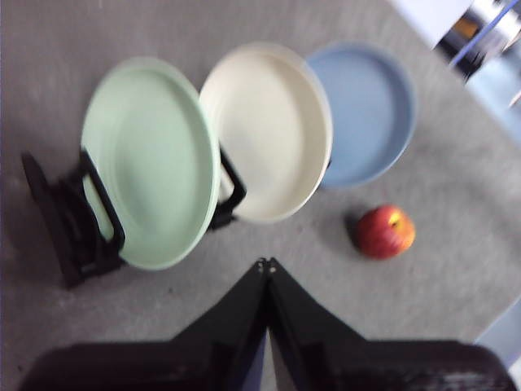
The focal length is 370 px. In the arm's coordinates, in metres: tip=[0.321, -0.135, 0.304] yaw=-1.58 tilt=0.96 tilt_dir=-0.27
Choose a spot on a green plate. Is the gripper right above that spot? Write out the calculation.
Green plate: at (152, 148)
Going straight down, the gripper lands at: (167, 370)
Offset right in the picture ≈ -0.051 m
Offset up in the picture ≈ 0.180 m
Picture right, in the arm's axes = (cos(yaw), sin(yaw)) = (cos(-1.58), sin(-1.58)) = (-0.009, -1.000)
Picture up, in the arm's axes = (-sin(yaw), cos(yaw)) = (1.000, -0.009)
Move = offset right · picture right + offset up · picture up = -0.051 · (-0.009, -1.000) + 0.180 · (1.000, -0.009) = (0.180, 0.049) m
Target = tip + move = (0.321, -0.135) + (0.180, 0.049) = (0.501, -0.086) m
Length of the move = √(0.180² + 0.049²) = 0.187 m
Lined up (within 0.02 m)? 0.187 ≥ 0.02, so no
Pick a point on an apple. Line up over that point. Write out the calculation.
Apple: at (386, 231)
Going straight down, the gripper lands at: (167, 370)
Offset right in the picture ≈ 0.253 m
Offset up in the picture ≈ 0.166 m
Picture right, in the arm's axes = (cos(yaw), sin(yaw)) = (cos(-1.58), sin(-1.58)) = (-0.009, -1.000)
Picture up, in the arm's axes = (-sin(yaw), cos(yaw)) = (1.000, -0.009)
Move = offset right · picture right + offset up · picture up = 0.253 · (-0.009, -1.000) + 0.166 · (1.000, -0.009) = (0.164, -0.254) m
Target = tip + move = (0.321, -0.135) + (0.164, -0.254) = (0.485, -0.389) m
Length of the move = √(0.164² + (-0.254)²) = 0.302 m
Lined up to begin with (within 0.02 m)? 0.302 ≥ 0.02, so no
